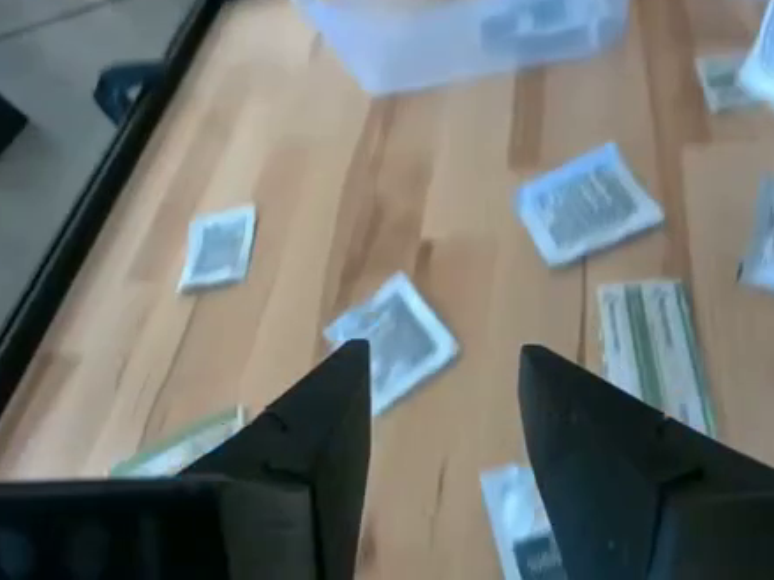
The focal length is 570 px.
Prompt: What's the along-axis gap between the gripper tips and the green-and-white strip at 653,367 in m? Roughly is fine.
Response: 0.10

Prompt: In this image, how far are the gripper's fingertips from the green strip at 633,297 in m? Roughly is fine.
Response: 0.16

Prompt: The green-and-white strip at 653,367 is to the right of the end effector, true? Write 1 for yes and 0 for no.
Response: 1

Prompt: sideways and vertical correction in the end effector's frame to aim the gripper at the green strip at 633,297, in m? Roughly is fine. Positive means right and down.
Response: 0.09, 0.04

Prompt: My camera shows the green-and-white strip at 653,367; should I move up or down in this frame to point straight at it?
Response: down

